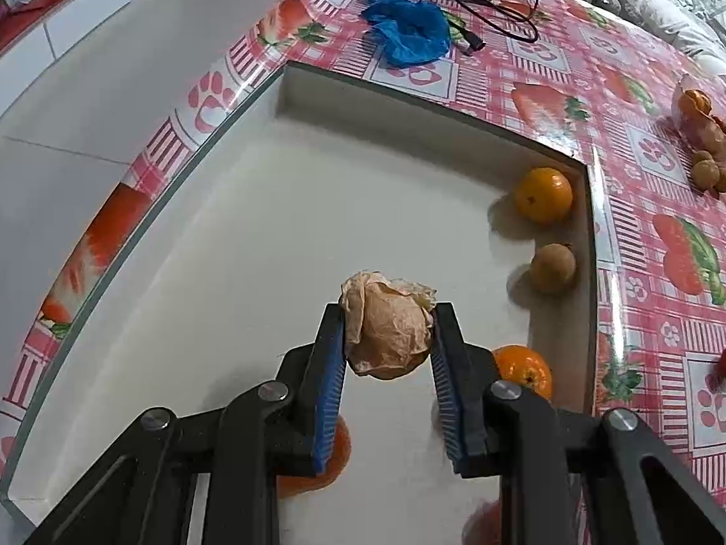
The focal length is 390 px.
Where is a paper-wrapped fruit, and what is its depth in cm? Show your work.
Pixel: (387, 336)
Edges: (378, 378), (390, 279)
Apparent size = √((390 - 378)² + (378 - 279)²) = 100 px
Real size ≈ 2.8 cm
Distance = focal length × real size / apparent size = 390 × 2.8 / 100 = 10.9 cm
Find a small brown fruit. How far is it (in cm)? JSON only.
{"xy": [554, 264], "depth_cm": 18.9}
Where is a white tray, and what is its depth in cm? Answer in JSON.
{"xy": [331, 177], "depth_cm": 22.5}
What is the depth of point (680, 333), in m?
0.200
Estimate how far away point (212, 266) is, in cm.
17.9
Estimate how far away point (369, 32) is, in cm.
34.6
